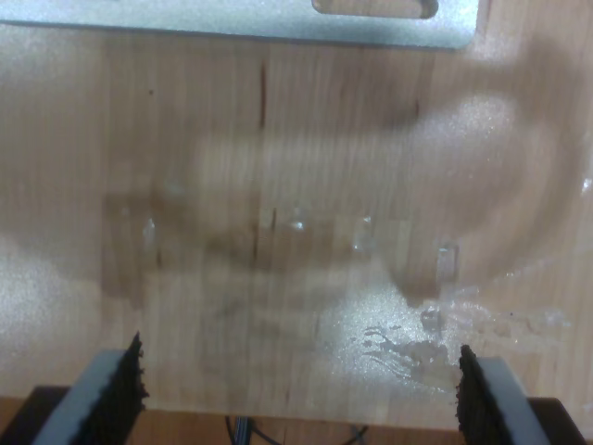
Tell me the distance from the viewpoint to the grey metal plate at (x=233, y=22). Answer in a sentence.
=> It's 14.6 cm away.
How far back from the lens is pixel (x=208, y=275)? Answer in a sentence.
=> It's 16.8 cm away.
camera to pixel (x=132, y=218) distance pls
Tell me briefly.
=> Roughly 16.3 cm.
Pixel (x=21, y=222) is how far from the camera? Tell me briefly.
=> Looks like 16.3 cm.
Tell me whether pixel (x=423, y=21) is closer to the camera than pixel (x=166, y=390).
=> yep
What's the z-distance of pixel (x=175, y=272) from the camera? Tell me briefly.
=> Roughly 16.8 cm.
